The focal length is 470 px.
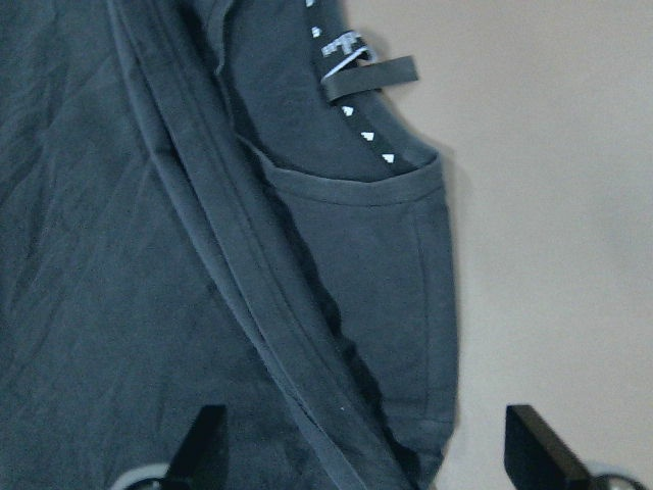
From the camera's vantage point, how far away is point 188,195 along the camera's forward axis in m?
0.298

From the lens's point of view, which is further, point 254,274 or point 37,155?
point 37,155

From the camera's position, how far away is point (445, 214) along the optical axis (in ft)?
0.904

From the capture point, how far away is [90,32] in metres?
0.334

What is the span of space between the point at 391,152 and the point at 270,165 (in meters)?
0.076

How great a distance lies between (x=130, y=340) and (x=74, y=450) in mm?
85

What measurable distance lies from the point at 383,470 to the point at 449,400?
5.3 cm

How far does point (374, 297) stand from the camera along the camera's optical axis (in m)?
0.281

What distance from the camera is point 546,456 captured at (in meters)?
0.114

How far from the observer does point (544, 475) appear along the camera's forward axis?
0.113 m

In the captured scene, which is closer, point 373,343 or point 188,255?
point 373,343

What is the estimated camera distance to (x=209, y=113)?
0.977 ft

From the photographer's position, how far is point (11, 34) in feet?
1.124

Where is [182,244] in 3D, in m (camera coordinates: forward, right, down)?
(0.317, -0.098, 0.001)

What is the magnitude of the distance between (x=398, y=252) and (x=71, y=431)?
0.251 meters

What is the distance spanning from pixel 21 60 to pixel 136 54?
0.336 ft

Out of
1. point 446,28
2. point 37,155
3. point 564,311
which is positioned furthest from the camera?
point 37,155

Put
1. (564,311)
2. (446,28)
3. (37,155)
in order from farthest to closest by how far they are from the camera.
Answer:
(37,155) → (446,28) → (564,311)

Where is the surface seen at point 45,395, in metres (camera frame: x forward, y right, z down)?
(0.324, -0.194, 0.105)

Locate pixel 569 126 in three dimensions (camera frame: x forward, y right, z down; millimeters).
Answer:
(270, 139, -67)

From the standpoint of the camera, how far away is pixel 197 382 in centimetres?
30.3

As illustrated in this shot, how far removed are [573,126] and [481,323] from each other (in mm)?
125
